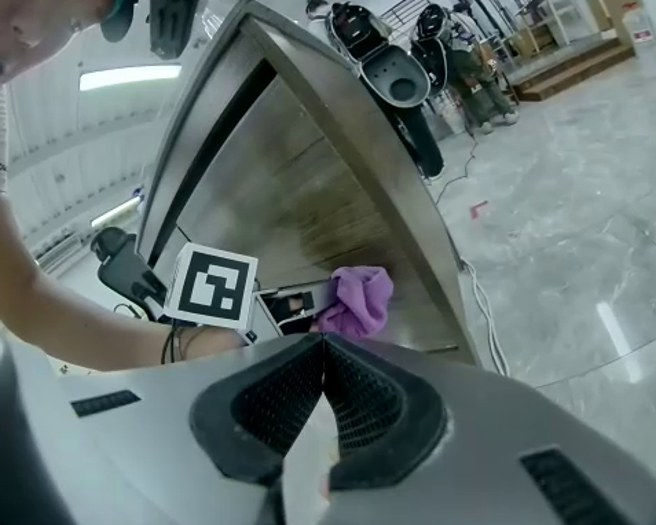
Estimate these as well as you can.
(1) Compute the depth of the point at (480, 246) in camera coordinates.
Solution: Roughly 68.5 centimeters.
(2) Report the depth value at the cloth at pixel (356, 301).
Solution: 24.0 centimeters, roughly.
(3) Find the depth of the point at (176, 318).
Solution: 14.3 centimeters, roughly.
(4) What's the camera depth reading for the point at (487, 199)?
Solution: 82.8 centimeters.
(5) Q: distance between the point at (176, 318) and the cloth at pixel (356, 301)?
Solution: About 18.0 centimeters.
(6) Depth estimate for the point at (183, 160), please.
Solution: The point at (183, 160) sits about 25.2 centimeters away.
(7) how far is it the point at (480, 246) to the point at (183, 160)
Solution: Estimated: 90.9 centimeters.
